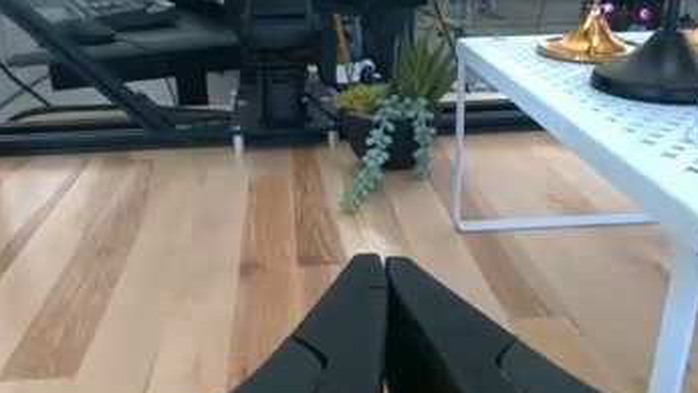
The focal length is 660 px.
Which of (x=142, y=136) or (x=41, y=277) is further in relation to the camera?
(x=142, y=136)

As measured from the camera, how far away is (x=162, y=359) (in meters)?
0.386

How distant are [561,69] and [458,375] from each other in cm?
35.4

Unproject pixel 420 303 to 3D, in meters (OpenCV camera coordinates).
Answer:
(0.009, 0.014, 0.086)

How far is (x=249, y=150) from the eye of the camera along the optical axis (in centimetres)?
72.5

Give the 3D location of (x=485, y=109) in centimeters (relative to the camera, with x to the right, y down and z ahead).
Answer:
(16.3, -10.5, 79.1)

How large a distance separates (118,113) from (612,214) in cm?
56.6

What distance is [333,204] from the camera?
0.589 metres

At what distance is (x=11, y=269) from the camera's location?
485mm

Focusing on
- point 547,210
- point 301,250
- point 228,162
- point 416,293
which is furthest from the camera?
point 228,162

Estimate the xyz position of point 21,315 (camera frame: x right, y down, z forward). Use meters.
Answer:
(-0.218, 0.079, 0.429)

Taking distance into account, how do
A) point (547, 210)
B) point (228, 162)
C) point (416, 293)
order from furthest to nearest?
point (228, 162)
point (547, 210)
point (416, 293)

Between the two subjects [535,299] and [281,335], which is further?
[535,299]

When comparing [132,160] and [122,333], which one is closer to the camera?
[122,333]

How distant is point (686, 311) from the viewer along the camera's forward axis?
8.03 inches

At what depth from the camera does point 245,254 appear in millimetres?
503

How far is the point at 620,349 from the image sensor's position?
0.392 metres

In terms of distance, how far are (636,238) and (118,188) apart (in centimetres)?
46.1

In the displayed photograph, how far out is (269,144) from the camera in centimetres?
73.3

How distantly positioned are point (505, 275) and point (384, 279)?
15.42 inches

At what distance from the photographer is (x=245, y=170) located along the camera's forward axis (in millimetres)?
666

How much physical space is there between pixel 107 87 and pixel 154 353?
404mm

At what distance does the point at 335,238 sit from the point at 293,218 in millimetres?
54
